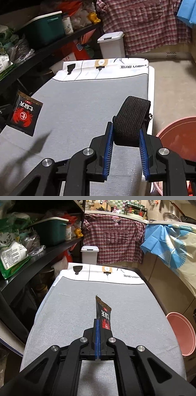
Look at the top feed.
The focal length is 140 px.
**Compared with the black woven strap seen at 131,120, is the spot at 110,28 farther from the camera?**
yes

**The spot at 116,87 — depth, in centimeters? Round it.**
44 cm.

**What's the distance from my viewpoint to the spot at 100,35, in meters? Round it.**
The spot at 100,35 sits about 1.23 m away.

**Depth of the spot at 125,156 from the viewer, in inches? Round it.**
Close to 9 in.

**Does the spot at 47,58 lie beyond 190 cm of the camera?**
no

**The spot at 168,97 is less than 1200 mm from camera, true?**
yes

